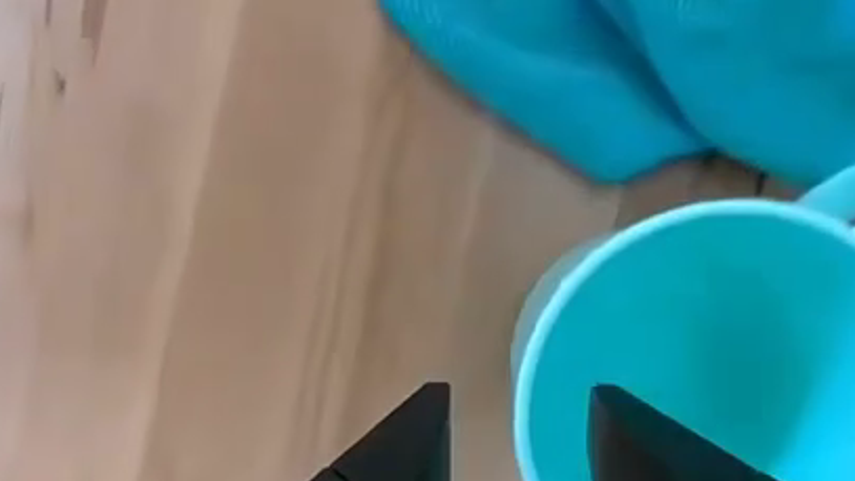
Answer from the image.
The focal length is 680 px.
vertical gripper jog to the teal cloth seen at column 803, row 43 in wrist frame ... 5.8 centimeters up.
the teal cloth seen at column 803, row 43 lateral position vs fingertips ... 8.2 centimeters right.
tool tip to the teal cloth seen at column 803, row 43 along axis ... 10.5 centimeters.
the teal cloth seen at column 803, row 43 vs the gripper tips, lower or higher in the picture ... Higher.
